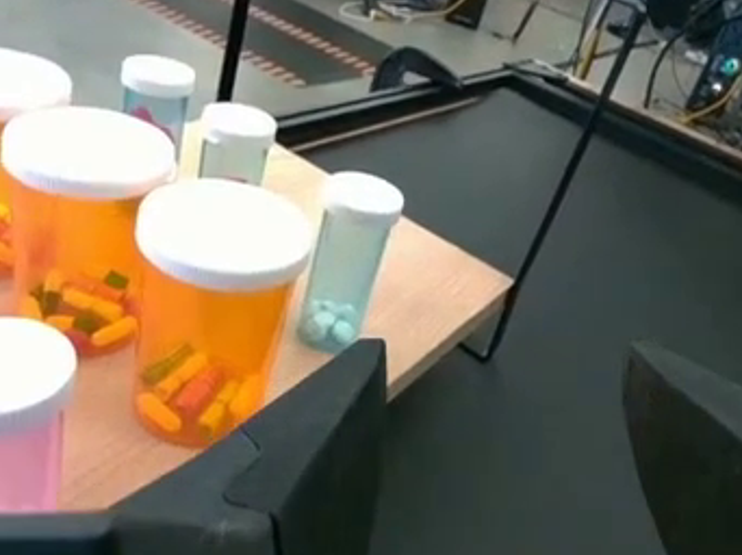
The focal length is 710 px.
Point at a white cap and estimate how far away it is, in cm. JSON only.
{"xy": [224, 233], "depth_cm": 18.6}
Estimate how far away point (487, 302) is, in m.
0.307
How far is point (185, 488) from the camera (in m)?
0.062
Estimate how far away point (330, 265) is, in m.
0.250
